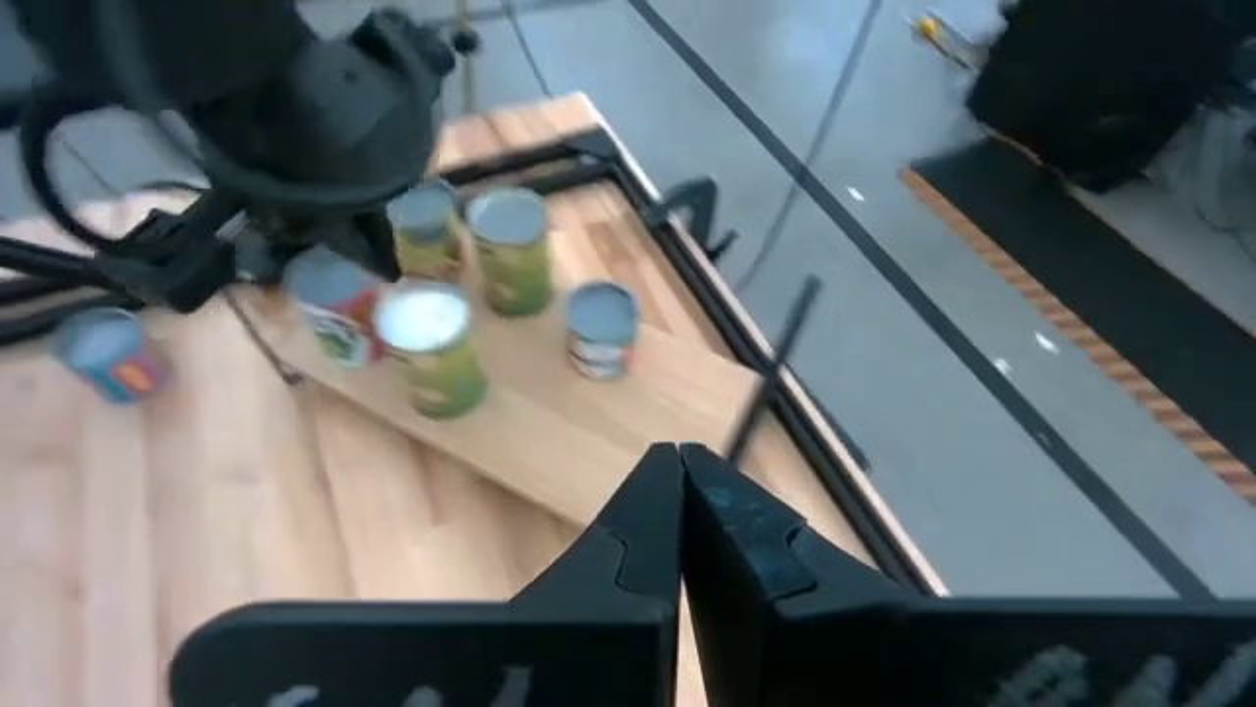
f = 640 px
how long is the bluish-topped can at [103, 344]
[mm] Estimated 91 mm.
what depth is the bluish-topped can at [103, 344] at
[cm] Approximately 54.9 cm.
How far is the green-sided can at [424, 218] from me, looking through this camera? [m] I'd estimate 0.554 m.
